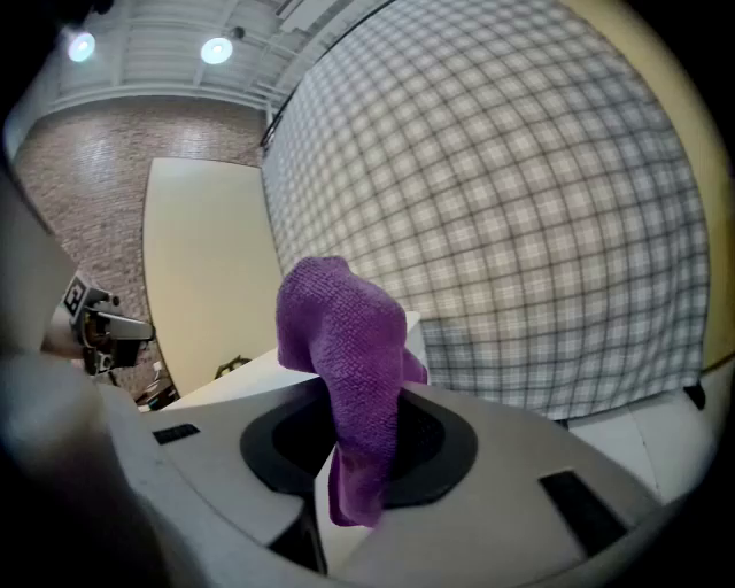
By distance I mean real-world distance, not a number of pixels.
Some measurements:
**Question:** distance from pixel [511, 319] to pixel [431, 232]?
**Answer:** Roughly 12.8 inches in a straight line.

**Question:** distance from pixel [271, 185] to pixel [253, 316]?
**Answer:** Roughly 32.7 inches in a straight line.

**Question:** distance from pixel [394, 133] to pixel [478, 218]?
**Answer:** Roughly 14.1 inches in a straight line.

**Question:** For this image, determine the depth of pixel [431, 232].
**Answer:** Roughly 17.7 inches from the viewpoint.

**Question:** what is the distance from camera to pixel [253, 316] minus the distance to pixel [511, 319]
**Answer:** My estimate is 25.2 inches.

